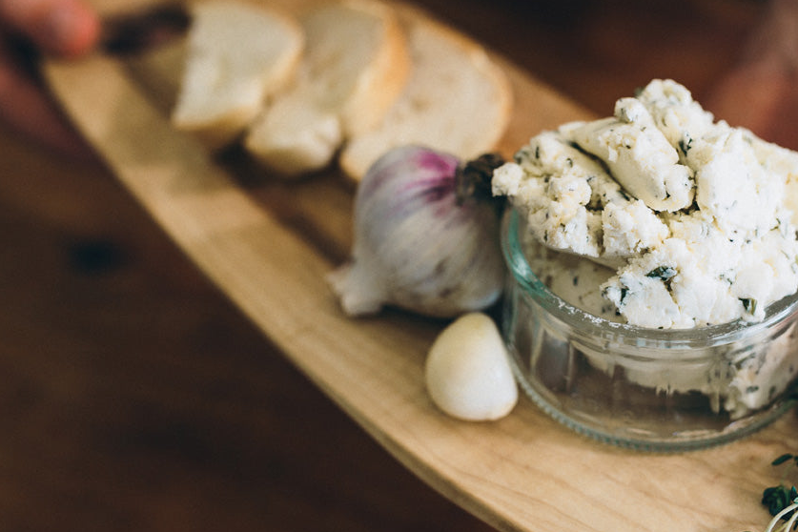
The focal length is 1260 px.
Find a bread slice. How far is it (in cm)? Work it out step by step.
Location: (334, 86)
Opposite edges: (273, 169), (389, 10)
Size in pixels = √((389 − 273)² + (169 − 10)²) = 197 px
Real size ≈ 7.1 cm
Depth = focal length × real size / size in pixels = 1260 × 7.1 / 197 = 45.4 cm
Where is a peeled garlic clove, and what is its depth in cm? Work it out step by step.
Location: (470, 370)
Opposite edges: (460, 316), (480, 419)
Size in pixels = √((480 − 460)² + (419 − 316)²) = 105 px
Real size ≈ 2.9 cm
Depth = focal length × real size / size in pixels = 1260 × 2.9 / 105 = 34.8 cm
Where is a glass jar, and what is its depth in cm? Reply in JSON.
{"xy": [657, 359], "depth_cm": 32.3}
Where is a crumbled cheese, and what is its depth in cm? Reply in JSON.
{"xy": [672, 210], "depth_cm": 30.8}
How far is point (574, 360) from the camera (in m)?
0.336
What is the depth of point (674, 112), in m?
0.323
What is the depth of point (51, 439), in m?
0.448
